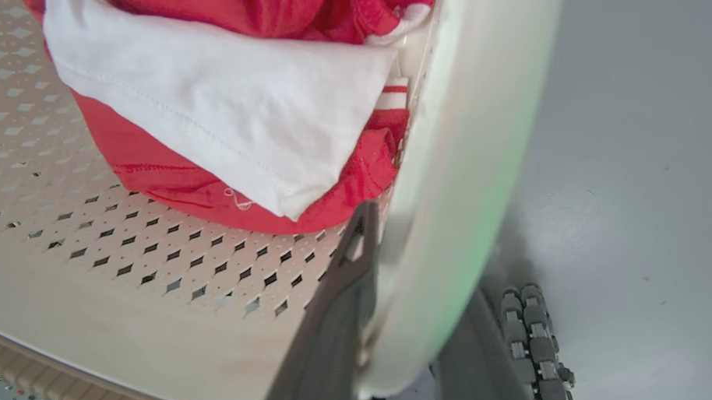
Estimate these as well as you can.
Input: I'd like to know the distance between the spot seen at <538, 357> and point <192, 238>. (Unit: inches) Answer in JSON.
Output: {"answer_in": 11.3}
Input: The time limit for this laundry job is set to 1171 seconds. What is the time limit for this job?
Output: The time limit is 1171 seconds.
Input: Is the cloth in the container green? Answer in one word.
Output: No
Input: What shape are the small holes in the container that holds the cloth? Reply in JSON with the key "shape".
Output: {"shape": "diamond"}
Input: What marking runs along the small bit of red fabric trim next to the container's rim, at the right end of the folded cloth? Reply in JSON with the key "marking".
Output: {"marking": "white stripes"}
